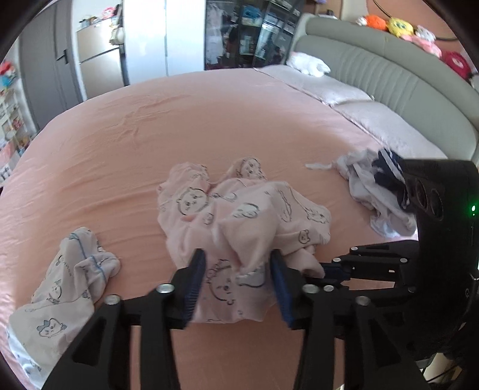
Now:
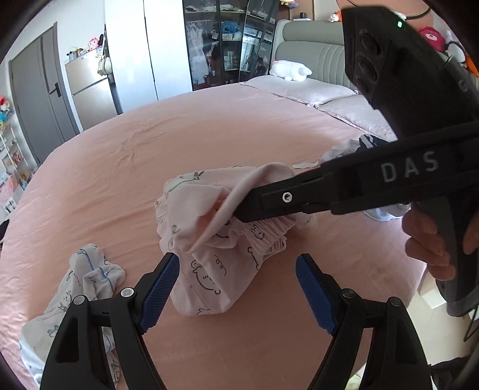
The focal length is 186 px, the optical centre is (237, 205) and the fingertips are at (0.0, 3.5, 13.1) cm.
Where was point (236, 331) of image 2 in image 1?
[236, 339]
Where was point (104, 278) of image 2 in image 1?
[97, 269]
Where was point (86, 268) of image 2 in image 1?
[78, 256]
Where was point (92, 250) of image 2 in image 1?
[85, 235]
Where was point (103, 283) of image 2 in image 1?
[95, 274]
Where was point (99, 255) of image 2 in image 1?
[92, 241]
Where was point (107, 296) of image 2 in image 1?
[100, 288]
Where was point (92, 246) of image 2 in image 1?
[85, 230]
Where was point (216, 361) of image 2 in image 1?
[212, 368]
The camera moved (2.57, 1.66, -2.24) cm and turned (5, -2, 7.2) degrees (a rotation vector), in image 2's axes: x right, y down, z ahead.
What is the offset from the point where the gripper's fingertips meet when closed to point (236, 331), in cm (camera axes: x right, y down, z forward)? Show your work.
Same point in image 1: (236, 339)
Lens distortion: too large to triangulate
Estimated depth ~ 18.7 cm
Right of the camera ~ 0.0 cm
Down from the camera ~ 15.3 cm
From the fingertips = (right, down, depth) - fingertips = (0.0, 15.3, 18.7) - (0.0, 3.5, 13.1) = (0.0, 11.8, 5.6) cm
Between the fingers? no
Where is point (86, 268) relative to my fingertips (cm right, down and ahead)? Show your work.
Same point in image 1: (78, 256)
Lens distortion: large, but it mostly cancels out here
Corrected for the turn = (78, 256) rotated by (-5, 2, -7.2) degrees = (93, 292)
Shift in y = 292 - 268 = 24 px
Pixels from centre = 292 - 205 = 87 px
Depth = (focal length * move down - pixels from centre * move ahead) / shift = (186 * 1.66 - 87 * (-2.24)) / 24 = (308.76 - (-194.88)) / 24 = 503.64 / 24 = 21.0 cm
Right of the camera ~ -24.0 cm
Down from the camera ~ 10.1 cm
From the fingertips = (right, down, depth) - fingertips = (-24.0, 10.1, 21.0) - (0.0, 3.5, 13.1) = (-24.0, 6.6, 7.9) cm
Between the fingers? no
